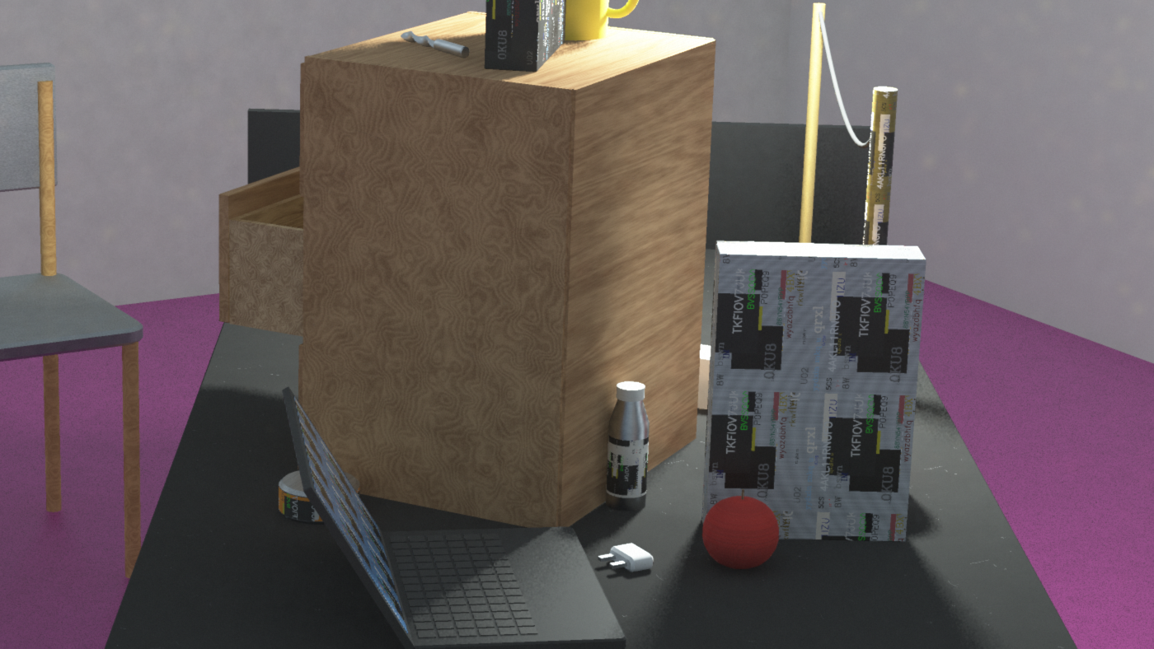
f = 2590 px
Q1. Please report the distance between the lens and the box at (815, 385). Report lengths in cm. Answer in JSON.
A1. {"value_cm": 265}

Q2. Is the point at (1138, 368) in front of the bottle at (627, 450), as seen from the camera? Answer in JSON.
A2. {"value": false}

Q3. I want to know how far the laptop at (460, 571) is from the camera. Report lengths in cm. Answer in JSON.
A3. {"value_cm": 254}

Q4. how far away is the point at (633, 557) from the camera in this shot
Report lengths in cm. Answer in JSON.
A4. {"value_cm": 259}

